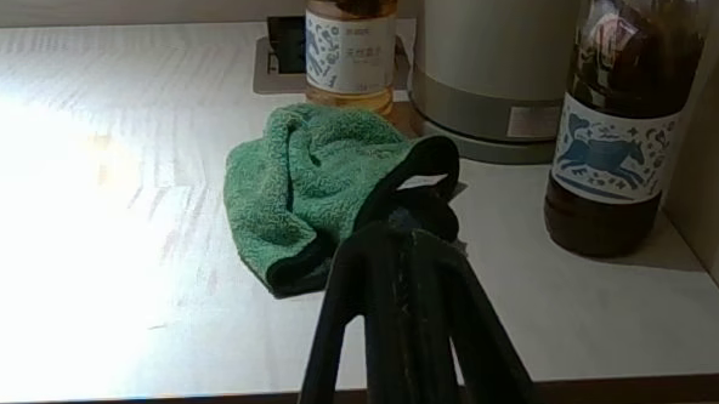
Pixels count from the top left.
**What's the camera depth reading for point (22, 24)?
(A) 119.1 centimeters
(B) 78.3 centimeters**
B

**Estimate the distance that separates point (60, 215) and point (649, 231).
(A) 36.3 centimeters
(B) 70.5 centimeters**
A

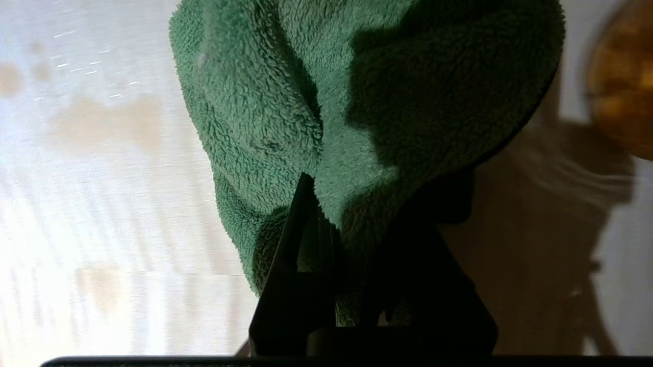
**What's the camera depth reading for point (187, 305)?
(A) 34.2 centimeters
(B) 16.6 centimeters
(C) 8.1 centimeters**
B

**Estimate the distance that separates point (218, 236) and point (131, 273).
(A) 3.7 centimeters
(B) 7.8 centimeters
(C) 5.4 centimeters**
C

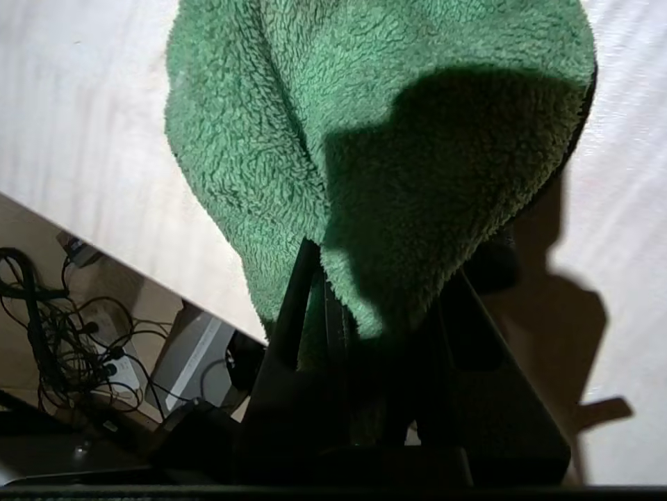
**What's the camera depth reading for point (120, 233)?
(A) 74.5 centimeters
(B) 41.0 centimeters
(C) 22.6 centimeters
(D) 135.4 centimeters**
C

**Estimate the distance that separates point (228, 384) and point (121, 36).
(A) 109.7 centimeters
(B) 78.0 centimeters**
B

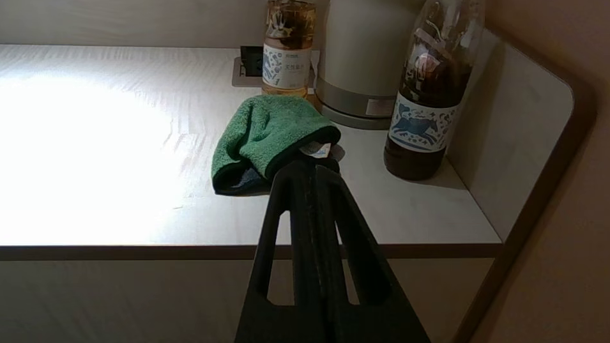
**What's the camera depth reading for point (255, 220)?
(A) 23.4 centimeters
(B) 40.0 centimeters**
B

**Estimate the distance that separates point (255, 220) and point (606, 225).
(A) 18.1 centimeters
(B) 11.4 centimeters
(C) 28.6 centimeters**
C

